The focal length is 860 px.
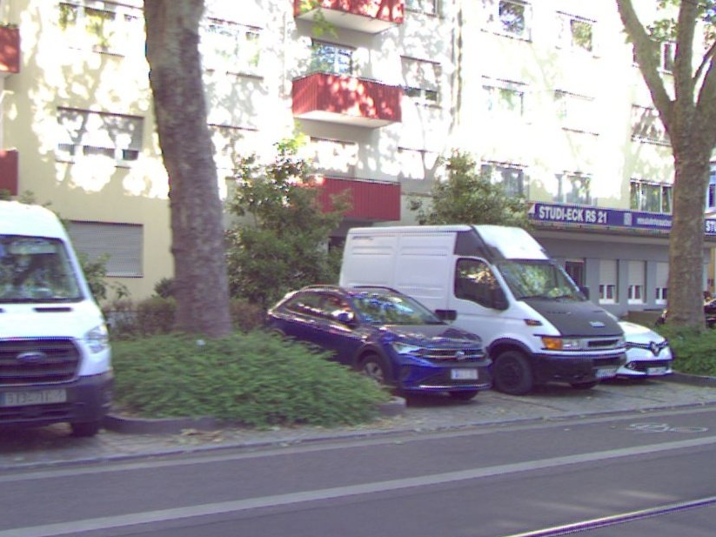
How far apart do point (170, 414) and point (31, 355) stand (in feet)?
6.31

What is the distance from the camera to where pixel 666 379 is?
602 inches

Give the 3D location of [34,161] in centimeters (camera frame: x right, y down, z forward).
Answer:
(-790, -254, 2007)

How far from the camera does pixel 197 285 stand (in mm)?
10759

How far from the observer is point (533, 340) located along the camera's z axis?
13.1 metres

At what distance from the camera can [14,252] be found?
30.9 ft

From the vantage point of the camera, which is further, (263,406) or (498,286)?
(498,286)

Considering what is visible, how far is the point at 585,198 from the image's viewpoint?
34.0m

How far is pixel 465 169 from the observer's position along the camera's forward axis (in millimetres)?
29816

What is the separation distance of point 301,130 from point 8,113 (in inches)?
292

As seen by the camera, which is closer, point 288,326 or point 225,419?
point 225,419

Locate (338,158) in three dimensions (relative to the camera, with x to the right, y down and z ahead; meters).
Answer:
(-0.66, -3.21, 26.43)

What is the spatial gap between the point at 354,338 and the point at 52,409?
5.48m

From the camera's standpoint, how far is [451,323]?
12333 millimetres

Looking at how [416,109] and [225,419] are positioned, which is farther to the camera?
[416,109]

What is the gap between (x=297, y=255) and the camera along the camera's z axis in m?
21.2

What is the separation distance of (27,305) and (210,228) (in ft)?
11.4

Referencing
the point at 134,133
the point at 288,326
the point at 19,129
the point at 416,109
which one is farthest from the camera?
the point at 416,109

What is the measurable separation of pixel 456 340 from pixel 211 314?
331cm

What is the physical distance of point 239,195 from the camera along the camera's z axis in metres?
21.2

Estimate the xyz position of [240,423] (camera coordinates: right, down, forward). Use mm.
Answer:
(-1284, 1622, 9245)

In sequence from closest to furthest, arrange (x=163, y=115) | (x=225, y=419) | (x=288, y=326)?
(x=225, y=419), (x=163, y=115), (x=288, y=326)

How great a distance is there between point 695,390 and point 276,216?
35.2 ft
